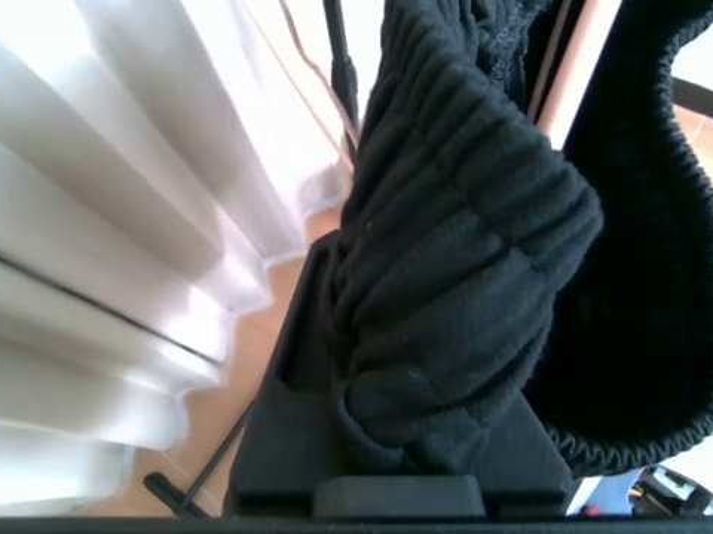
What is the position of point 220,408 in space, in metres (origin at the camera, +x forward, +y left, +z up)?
(1.342, 0.385, -0.400)

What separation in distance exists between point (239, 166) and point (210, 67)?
28.7 cm

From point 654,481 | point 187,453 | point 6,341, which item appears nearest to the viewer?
point 6,341

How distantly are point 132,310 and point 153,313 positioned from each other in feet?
0.236

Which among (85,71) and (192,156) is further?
(192,156)

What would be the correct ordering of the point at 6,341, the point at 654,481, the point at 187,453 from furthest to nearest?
the point at 187,453, the point at 654,481, the point at 6,341

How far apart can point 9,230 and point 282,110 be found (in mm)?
657

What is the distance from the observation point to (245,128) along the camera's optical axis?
0.952 m

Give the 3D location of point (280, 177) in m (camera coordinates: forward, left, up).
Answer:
(1.220, 0.196, 0.226)

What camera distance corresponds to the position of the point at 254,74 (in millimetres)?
1005

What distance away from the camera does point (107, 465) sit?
1162 mm

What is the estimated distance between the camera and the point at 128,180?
779 millimetres

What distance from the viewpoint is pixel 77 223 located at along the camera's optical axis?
0.776 meters

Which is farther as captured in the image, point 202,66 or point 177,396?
point 177,396

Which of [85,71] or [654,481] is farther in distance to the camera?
[654,481]

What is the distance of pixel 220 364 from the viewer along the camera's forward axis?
1.357 meters

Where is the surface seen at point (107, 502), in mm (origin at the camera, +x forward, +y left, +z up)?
(1259, 671, -635)

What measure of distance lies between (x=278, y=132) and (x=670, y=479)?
43.08 inches

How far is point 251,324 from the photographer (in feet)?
4.715

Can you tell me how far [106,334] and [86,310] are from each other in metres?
0.084

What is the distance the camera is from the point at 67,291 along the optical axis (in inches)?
30.38

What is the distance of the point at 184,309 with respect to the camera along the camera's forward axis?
44.30 inches

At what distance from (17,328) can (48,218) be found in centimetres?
18.2
